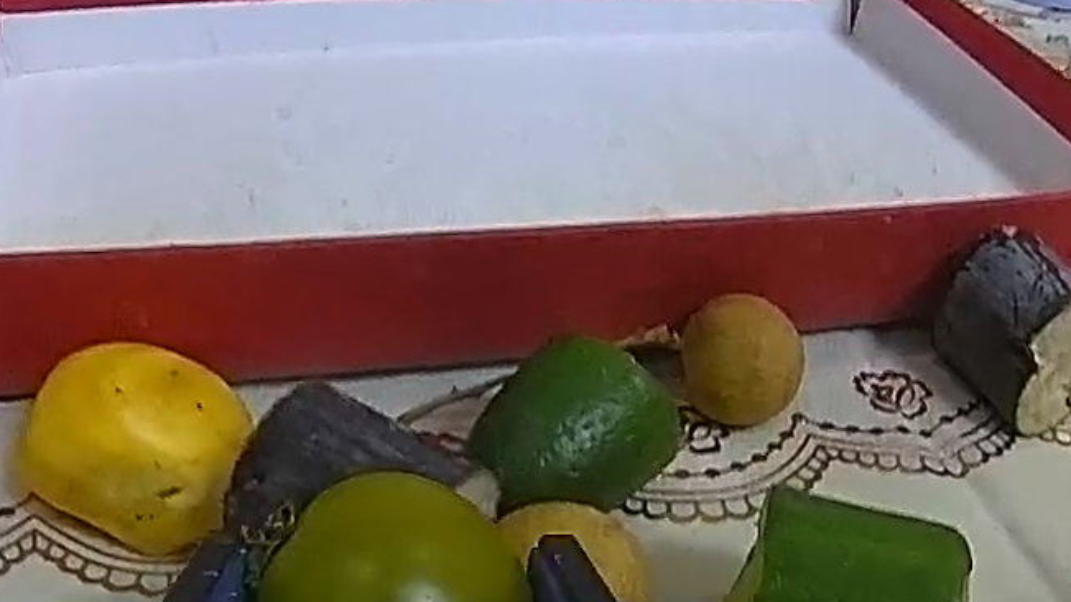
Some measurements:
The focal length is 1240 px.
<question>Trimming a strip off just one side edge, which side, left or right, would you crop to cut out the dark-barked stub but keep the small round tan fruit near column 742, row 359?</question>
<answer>Right</answer>
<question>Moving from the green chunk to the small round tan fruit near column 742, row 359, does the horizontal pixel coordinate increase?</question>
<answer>Yes</answer>
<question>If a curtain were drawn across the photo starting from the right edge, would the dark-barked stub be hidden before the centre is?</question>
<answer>Yes</answer>
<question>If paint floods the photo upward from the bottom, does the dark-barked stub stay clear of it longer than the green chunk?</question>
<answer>Yes</answer>
